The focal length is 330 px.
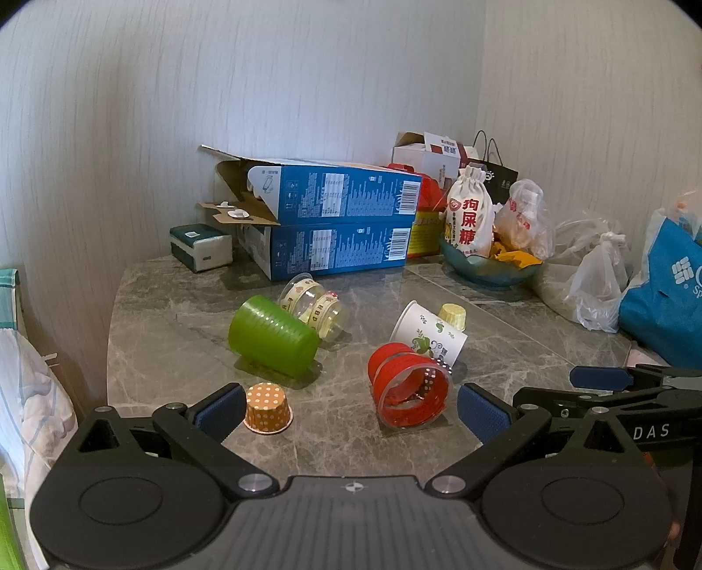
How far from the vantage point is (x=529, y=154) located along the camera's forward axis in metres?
0.896

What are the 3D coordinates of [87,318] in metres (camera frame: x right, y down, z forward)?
(-0.628, 0.017, 0.593)

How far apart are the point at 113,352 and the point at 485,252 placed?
680 millimetres

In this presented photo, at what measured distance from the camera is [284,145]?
2.333 feet

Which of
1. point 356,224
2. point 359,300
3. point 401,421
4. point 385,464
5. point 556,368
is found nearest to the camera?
point 385,464

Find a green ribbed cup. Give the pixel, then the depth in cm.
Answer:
(272,335), 33.7 cm

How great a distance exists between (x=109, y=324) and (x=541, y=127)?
4.562 ft

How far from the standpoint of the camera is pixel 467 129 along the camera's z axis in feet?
3.329

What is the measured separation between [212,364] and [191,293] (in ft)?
0.674

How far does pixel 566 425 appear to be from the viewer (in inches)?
3.13

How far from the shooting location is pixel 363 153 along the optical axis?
2.768 feet

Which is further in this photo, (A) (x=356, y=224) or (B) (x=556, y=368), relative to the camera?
(A) (x=356, y=224)

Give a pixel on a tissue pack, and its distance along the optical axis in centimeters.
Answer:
(201,246), 56.7 centimeters

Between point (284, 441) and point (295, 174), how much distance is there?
401 millimetres

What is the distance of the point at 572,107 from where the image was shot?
706 millimetres

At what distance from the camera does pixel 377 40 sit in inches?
26.75

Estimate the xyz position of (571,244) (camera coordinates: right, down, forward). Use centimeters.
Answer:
(52.5, -16.1, 64.2)

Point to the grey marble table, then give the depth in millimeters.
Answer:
(333, 443), 284 millimeters

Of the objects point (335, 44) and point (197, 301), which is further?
point (335, 44)

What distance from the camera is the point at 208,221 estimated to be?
691mm
